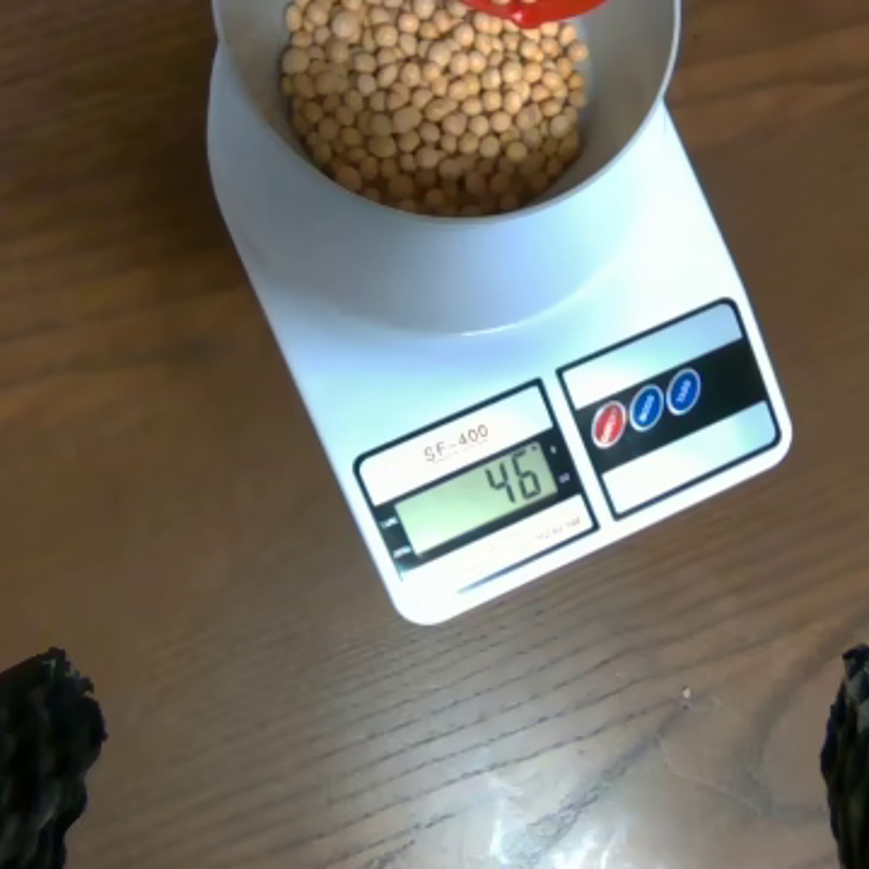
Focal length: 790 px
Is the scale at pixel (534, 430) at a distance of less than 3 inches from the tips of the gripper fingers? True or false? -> False
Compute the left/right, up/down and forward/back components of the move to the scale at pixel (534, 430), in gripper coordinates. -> 0.9 inches right, 1.6 inches down, 6.4 inches forward
